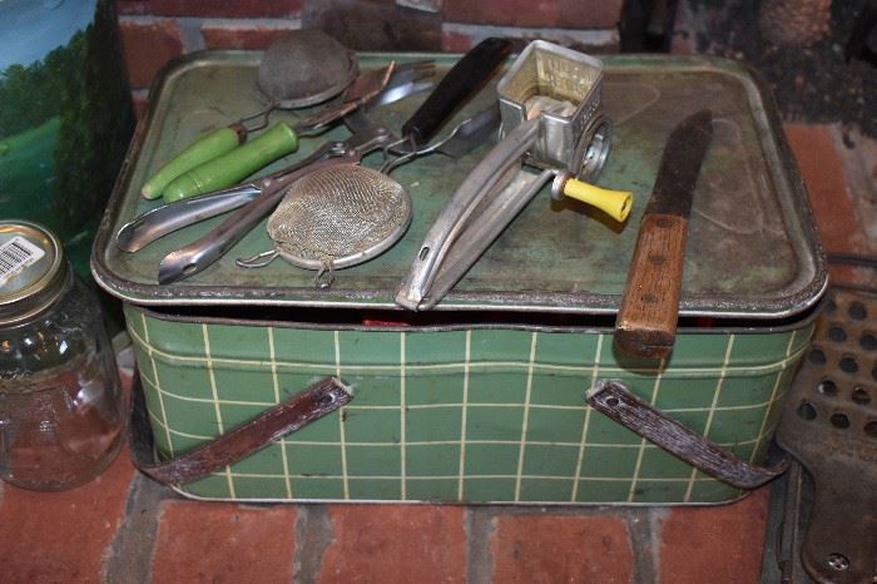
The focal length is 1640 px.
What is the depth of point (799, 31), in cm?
126.2
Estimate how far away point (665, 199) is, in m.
0.90
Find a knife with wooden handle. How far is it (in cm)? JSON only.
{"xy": [663, 245], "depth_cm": 86.2}
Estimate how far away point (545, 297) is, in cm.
85.7
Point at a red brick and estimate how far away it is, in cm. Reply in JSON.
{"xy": [530, 35], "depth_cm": 107.0}
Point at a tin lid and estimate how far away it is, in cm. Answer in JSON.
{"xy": [543, 237], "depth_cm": 89.7}
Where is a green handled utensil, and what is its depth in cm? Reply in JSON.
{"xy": [281, 139], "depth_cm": 93.2}
